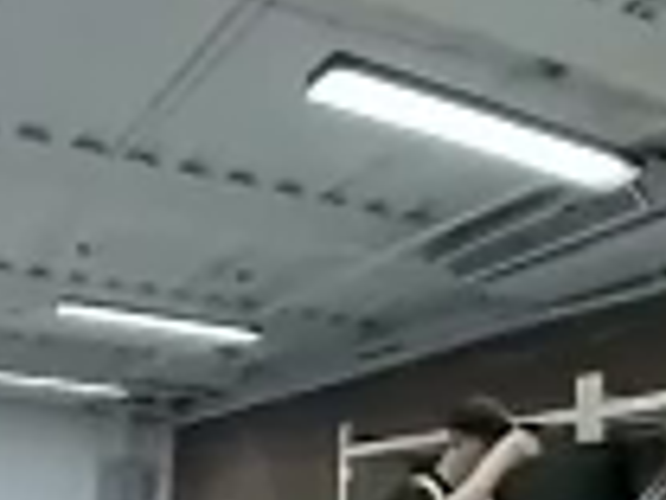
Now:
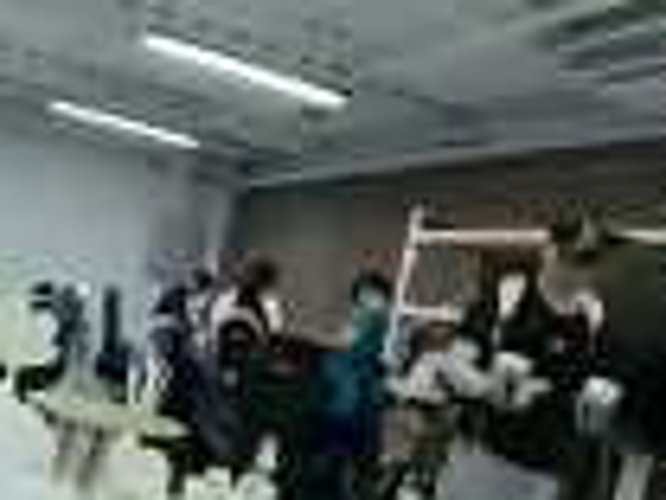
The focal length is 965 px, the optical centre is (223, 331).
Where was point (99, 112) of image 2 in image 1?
[30, 375]
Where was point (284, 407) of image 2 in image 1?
out of view
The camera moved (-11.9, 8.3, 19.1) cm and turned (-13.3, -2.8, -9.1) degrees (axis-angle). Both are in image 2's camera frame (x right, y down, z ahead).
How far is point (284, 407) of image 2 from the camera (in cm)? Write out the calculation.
In image 1: out of view, so can't triangulate
Depth by eye: about 474.4 cm
